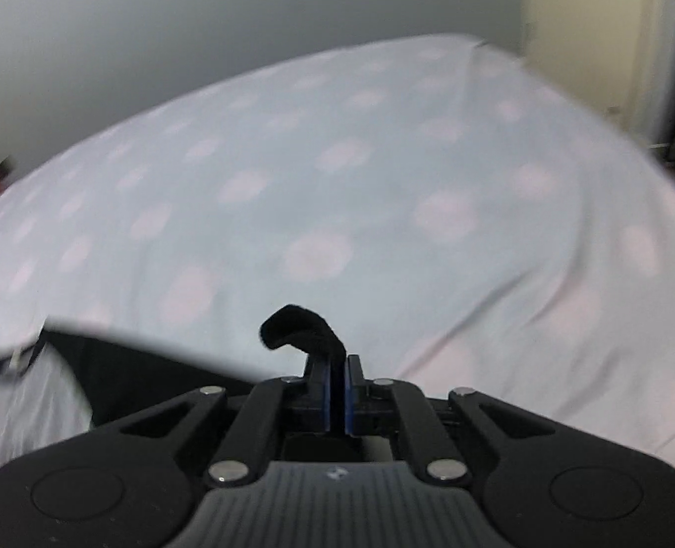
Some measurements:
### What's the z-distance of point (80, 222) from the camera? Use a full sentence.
The range from the camera to point (80, 222) is 518 millimetres.

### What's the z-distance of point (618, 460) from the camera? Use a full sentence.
The range from the camera to point (618, 460) is 48 millimetres.

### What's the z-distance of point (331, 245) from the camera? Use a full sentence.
The range from the camera to point (331, 245) is 383 millimetres.

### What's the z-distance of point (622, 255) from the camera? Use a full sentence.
The range from the camera to point (622, 255) is 306 millimetres.

